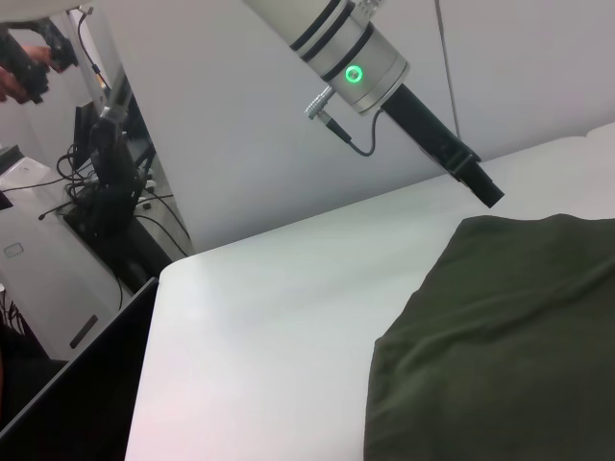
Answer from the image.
[request] What distance is the point at x=528, y=327 from the camera at (inches)?
[reply] 17.5 in.
[request] Distance of the point at x=42, y=433 from the lens (inches)?
[reply] 21.6 in.
[request] How far does the point at x=169, y=419 lie from the point of view of this shot (inches)?
[reply] 18.5 in.
[request] Distance of the point at x=161, y=201 from the lens (inches)?
[reply] 69.7 in.
[request] depth from camera for the point at x=237, y=328
In inches, please.
[reply] 22.3 in.
[request] What is the depth value of the point at x=217, y=222 (inches)?
[reply] 31.4 in.
[request] what is distance between the point at x=169, y=419 and the point at x=528, y=327
In inches, please.
[reply] 11.4 in.
[request] Kindly provide the distance between the point at x=217, y=222 and the point at x=237, y=328. In inches, please.
[reply] 10.3 in.
